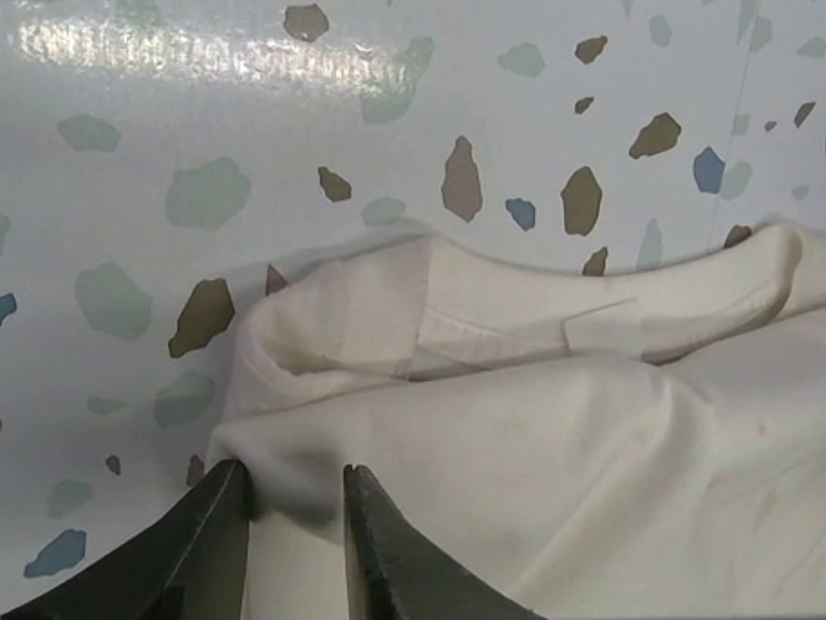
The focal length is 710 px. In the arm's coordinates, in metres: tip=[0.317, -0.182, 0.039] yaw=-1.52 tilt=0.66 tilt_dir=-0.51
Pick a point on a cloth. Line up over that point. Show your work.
Cloth: pixel (624, 445)
Spot straight below the gripper: (286, 467)
Gap right in the picture ≈ 0.090 m
Gap up in the picture ≈ -0.007 m (as if seen from straight overhead; perspective puts the point's pixel above the landing spot)
Picture right, in the arm's axes = (cos(yaw), sin(yaw)) = (cos(-1.52), sin(-1.52)) = (0.051, -0.999)
Picture up, in the arm's axes = (-sin(yaw), cos(yaw)) = (0.999, 0.051)
Move = gap right × picture right + gap up × picture up = 0.090 × (0.051, -0.999) + (-0.007) × (0.999, 0.051) = (-0.002, -0.090) m
Target = tip + move = (0.317, -0.182) + (-0.002, -0.090) = (0.315, -0.272) m
Length of the move = √((-0.002)² + (-0.090)²) = 0.090 m
Already lined up (within 0.02 m)? 0.090 ≥ 0.02, so no
